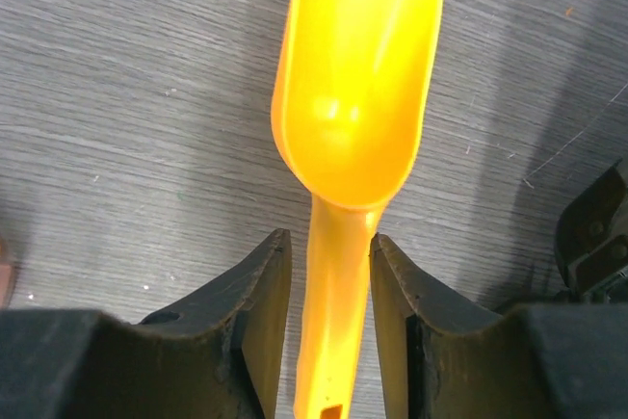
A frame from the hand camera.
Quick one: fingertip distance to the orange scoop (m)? About 0.071 metres.
